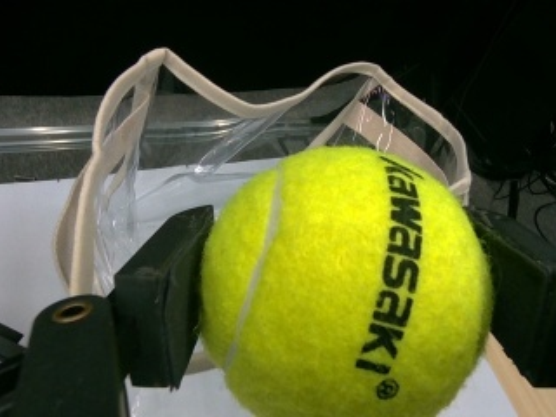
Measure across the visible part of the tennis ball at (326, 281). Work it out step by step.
True span ≈ 5.9 cm
Opposite edges: (202, 281), (490, 281)
Apparent span = 490 − 202 = 288 px
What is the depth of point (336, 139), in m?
0.37
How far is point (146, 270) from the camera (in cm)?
6.9
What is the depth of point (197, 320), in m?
0.08
